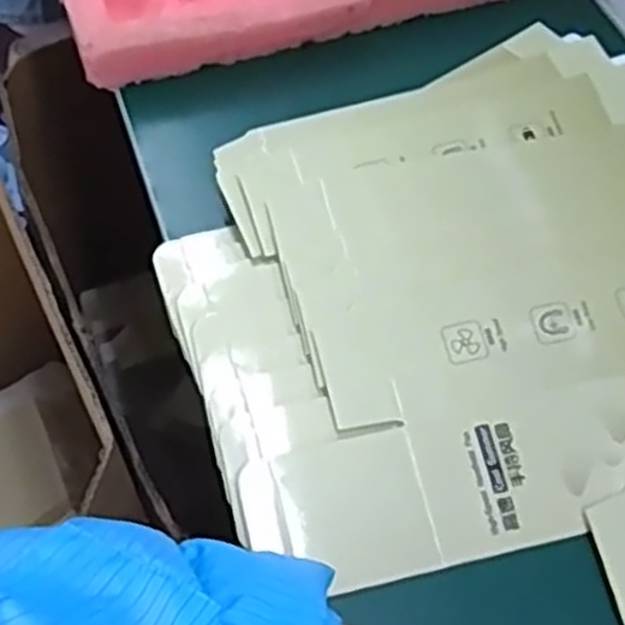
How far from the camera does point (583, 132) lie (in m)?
0.453

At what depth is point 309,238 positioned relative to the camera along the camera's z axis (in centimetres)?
41.7

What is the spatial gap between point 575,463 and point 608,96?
7.83 inches

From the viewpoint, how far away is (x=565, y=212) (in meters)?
0.427

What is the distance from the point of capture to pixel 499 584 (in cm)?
35.4

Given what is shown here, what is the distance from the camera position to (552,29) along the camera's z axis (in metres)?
0.536

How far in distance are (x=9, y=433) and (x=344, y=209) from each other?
74.8 cm

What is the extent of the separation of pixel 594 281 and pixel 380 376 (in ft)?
0.361

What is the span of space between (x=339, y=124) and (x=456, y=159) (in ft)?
0.206

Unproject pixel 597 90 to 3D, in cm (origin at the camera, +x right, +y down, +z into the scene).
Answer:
(14.7, -11.5, 46.3)

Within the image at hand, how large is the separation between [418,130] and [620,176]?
10.1 cm

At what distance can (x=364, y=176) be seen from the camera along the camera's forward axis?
1.432 ft

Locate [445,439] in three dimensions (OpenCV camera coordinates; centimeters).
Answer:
(5.6, 5.4, 37.8)

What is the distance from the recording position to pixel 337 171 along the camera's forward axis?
0.437 meters

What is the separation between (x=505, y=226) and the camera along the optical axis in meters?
0.422

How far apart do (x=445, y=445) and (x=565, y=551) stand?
64mm

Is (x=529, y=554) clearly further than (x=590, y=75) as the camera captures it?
No

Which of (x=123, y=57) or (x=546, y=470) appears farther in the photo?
(x=123, y=57)

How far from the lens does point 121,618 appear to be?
0.876 ft

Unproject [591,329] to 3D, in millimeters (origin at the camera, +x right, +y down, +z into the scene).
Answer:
(124, 8, 399)
